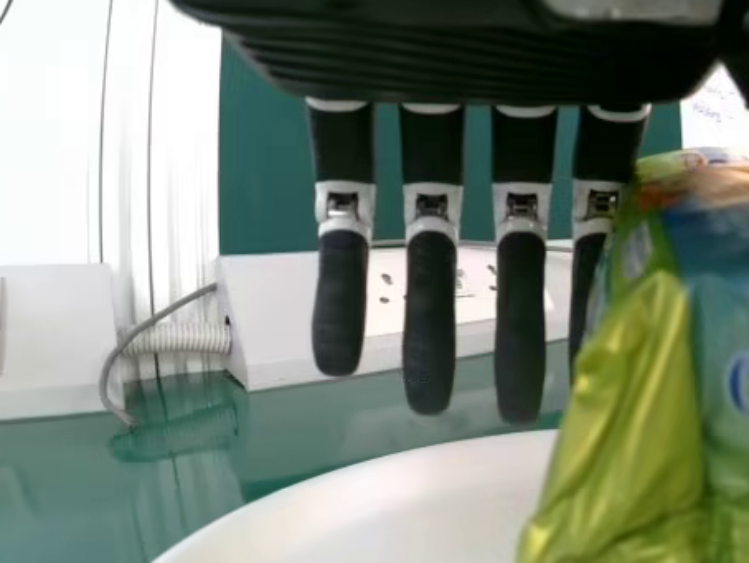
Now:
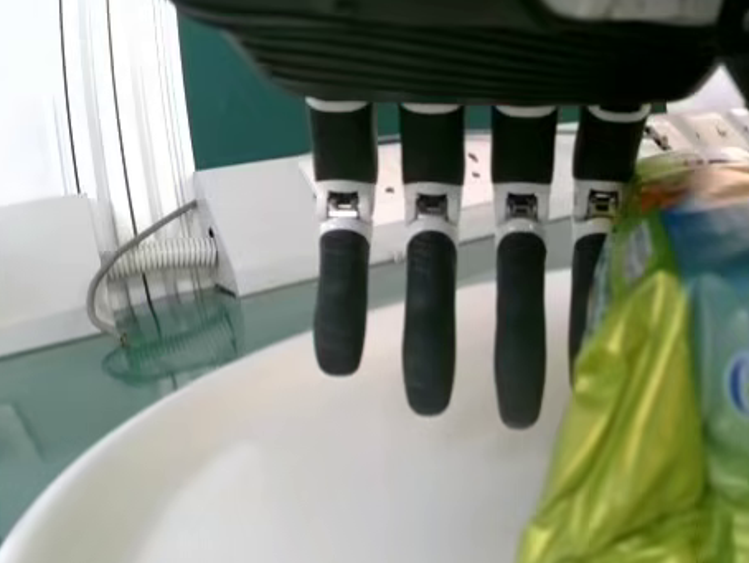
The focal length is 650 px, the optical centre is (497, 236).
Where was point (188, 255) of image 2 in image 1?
[203, 339]
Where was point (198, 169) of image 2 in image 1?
[222, 254]
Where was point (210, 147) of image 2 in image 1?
[235, 234]
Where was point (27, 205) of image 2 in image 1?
[50, 270]
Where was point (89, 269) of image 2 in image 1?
[105, 345]
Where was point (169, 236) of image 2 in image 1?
[185, 319]
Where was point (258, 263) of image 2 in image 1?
[269, 359]
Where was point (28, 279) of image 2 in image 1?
[44, 347]
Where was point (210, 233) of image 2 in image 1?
[226, 321]
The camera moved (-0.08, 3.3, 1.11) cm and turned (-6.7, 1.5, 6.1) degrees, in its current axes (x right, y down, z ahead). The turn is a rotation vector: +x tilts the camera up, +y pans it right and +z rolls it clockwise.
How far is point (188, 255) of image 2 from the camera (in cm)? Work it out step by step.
Match in image 1: (203, 339)
Lens distortion: too large to triangulate
Estimated depth ≈ 41.6 cm
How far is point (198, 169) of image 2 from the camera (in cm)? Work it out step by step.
Match in image 1: (222, 254)
Lens distortion: too large to triangulate
Estimated depth ≈ 46.2 cm
